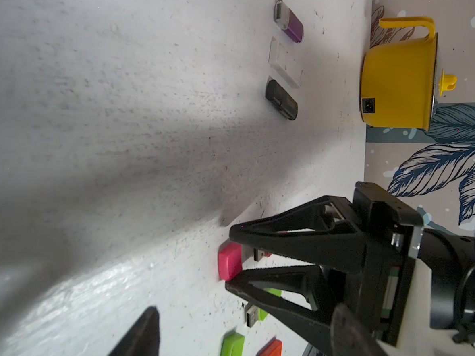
Direction to move the gripper sideways, toward the white drive at 282,63: right.
Direction to move the gripper sideways, toward the purple drive at 291,23: right.
From the black drive at 281,100, the jaws are off to the left as seen in the photo.
Looking at the image, the black drive at 281,100 is positioned relative to the purple drive at 291,23 in this vertical direction: down.
